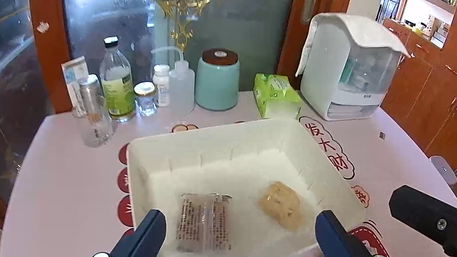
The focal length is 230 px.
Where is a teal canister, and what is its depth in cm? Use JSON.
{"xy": [217, 74], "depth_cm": 49.7}
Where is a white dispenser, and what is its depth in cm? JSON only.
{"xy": [350, 57], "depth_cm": 46.5}
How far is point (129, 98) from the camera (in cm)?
47.2
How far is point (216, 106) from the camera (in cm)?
55.6
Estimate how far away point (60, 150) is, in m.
0.407
